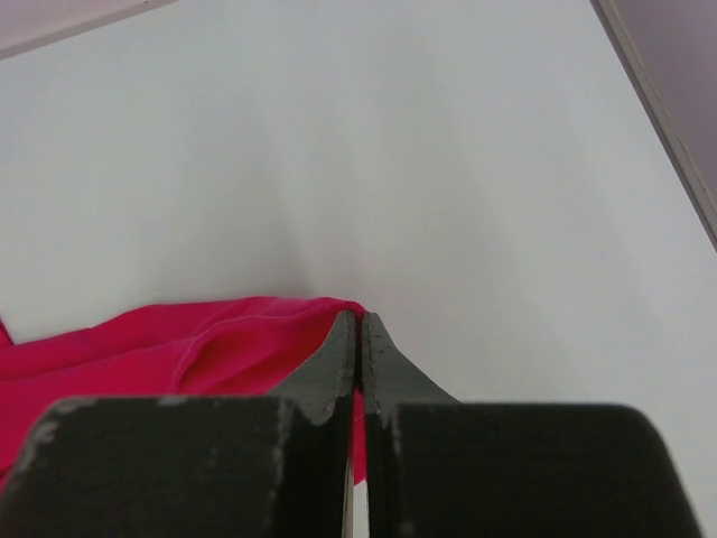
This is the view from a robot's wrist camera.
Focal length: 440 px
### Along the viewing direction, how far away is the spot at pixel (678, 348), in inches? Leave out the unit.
14.3

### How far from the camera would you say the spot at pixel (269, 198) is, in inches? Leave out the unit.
16.1

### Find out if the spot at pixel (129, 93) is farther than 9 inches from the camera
Yes

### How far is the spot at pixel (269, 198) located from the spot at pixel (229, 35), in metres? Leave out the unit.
0.188

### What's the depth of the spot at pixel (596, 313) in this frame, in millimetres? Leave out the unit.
372

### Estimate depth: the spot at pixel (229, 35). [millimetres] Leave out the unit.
448

